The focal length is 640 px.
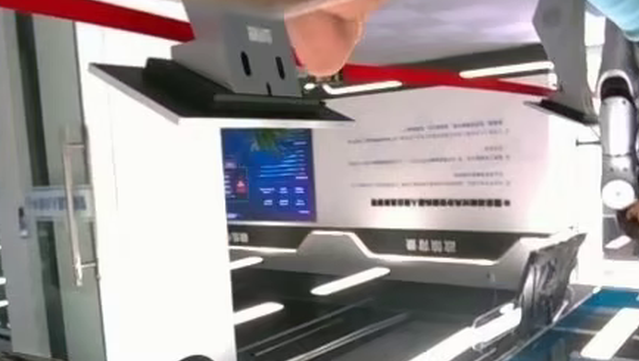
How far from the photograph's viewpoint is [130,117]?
3.367 metres

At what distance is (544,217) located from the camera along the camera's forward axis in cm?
668.2

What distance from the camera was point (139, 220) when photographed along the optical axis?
11.056 ft

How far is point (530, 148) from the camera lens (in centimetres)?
676.7

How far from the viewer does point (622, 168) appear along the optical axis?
178.2cm

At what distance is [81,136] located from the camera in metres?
3.200

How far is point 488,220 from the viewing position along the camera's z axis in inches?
273.11
